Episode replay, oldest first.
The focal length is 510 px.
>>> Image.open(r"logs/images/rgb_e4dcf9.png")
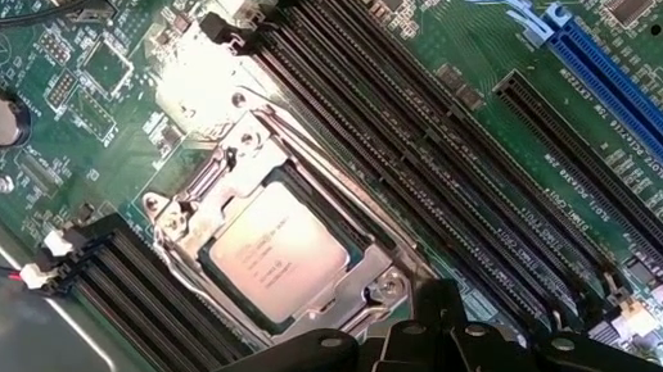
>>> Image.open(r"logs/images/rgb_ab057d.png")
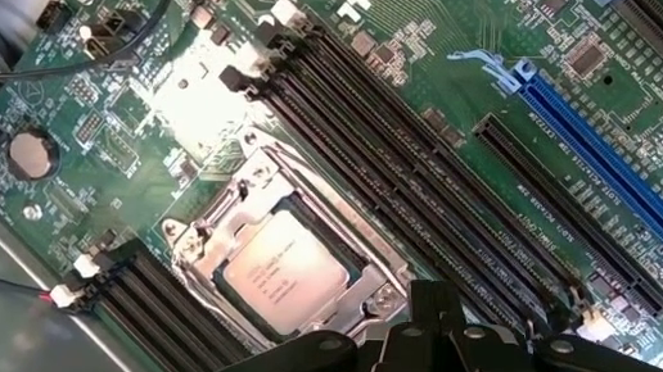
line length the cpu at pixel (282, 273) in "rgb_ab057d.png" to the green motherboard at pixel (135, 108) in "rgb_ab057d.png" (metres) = 0.091
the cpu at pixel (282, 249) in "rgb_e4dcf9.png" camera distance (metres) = 0.176
